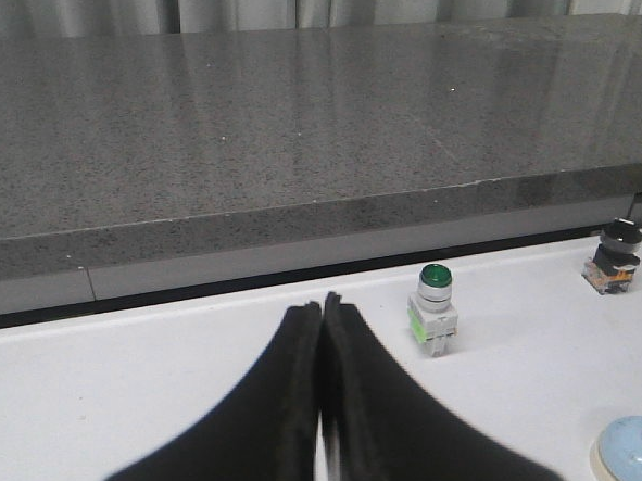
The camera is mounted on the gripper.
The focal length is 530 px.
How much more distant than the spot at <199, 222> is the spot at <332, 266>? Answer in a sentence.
The offset in depth of the spot at <332, 266> relative to the spot at <199, 222> is 8.1cm.
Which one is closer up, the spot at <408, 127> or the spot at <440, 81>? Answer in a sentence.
Out of the spot at <408, 127> and the spot at <440, 81>, closest to the camera is the spot at <408, 127>.
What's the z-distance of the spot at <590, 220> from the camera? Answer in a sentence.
In camera coordinates, the spot at <590, 220> has a depth of 60.8cm.
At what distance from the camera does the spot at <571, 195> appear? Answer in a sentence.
In this image, the depth of the spot at <571, 195> is roughly 55.7cm.
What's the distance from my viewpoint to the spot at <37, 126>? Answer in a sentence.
Seen from the camera, the spot at <37, 126> lies at a depth of 61.3cm.
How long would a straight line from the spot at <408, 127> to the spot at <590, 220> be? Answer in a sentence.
From the spot at <408, 127> to the spot at <590, 220> it is 23.0cm.
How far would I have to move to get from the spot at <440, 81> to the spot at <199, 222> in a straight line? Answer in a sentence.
The distance separating the spot at <440, 81> and the spot at <199, 222> is roughly 45.3cm.
